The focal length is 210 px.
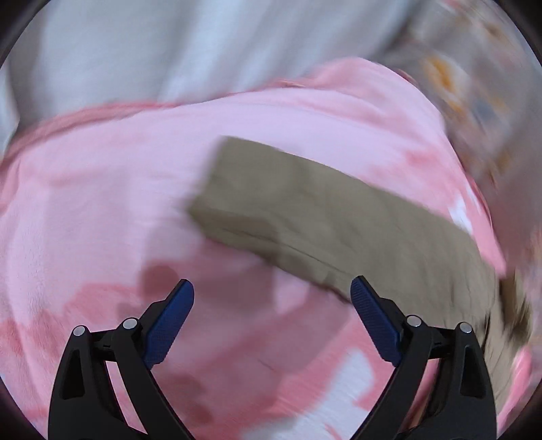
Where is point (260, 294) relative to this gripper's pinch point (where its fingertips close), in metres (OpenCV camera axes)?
(-0.007, 0.015, 0.002)

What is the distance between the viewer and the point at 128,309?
110mm

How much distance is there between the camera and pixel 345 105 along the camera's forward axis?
0.961 feet

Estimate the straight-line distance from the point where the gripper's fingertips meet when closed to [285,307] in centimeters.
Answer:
2.7

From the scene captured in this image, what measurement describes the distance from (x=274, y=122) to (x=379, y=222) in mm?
164

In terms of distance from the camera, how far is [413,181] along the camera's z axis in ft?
0.952

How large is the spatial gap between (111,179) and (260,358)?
0.191m

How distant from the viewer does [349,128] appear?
0.283 metres

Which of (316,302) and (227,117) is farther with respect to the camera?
(227,117)

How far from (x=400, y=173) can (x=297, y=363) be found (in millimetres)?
306

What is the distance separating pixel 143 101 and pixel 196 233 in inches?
8.70

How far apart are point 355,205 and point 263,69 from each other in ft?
0.837

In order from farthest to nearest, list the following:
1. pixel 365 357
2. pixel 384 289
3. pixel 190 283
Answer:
pixel 384 289 → pixel 365 357 → pixel 190 283

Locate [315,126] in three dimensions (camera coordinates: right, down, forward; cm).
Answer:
(6.0, -12.4, 25.4)

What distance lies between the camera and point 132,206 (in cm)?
14.2

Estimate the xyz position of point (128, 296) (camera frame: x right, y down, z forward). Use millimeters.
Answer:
(-99, 54, 113)

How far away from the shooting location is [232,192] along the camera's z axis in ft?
0.501

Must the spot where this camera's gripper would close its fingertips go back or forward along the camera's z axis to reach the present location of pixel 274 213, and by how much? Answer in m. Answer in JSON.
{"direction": "forward", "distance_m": 0.021}

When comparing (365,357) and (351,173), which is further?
(351,173)

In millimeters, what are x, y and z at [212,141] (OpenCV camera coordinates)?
(-56, -75, 186)

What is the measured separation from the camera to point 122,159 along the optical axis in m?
0.160

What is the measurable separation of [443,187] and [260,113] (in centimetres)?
36.9

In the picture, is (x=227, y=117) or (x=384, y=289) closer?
(x=384, y=289)

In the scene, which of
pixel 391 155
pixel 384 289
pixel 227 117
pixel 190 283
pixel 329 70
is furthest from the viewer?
pixel 329 70

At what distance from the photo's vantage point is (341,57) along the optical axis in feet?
1.077

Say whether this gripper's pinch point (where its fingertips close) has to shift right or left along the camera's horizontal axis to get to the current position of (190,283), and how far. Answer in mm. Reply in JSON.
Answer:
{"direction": "left", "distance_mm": 42}

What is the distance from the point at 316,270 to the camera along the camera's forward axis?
0.143m
